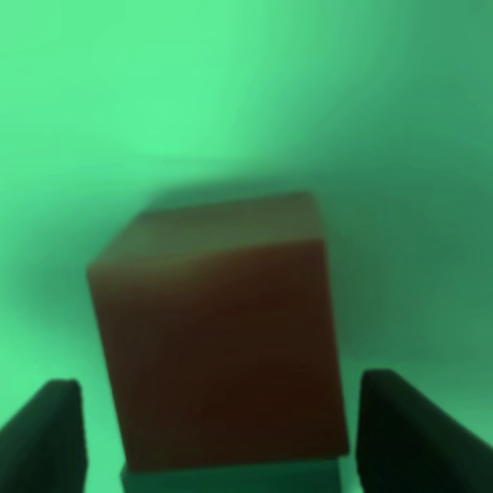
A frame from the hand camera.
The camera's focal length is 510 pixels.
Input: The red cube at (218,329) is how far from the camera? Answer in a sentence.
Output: The range from the camera to the red cube at (218,329) is 97 millimetres.
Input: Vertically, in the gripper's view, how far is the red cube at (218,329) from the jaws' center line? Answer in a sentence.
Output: In the tool frame, the up-or-down offset from the tool line to the red cube at (218,329) is 25 millimetres up.
